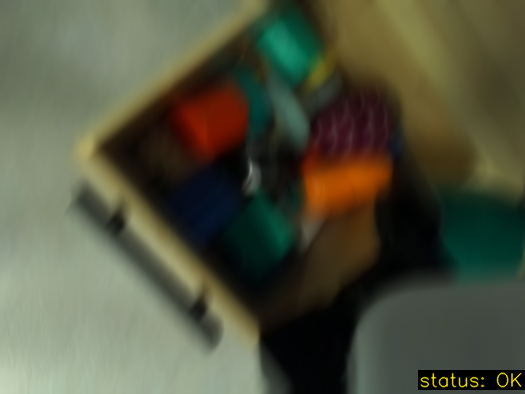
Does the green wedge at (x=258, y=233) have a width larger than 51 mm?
no
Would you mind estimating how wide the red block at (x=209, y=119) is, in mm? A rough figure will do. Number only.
53
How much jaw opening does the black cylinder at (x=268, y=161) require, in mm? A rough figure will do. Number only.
41
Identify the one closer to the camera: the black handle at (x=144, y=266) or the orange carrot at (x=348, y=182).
black handle
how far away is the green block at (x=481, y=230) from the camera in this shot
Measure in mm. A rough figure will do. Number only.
152
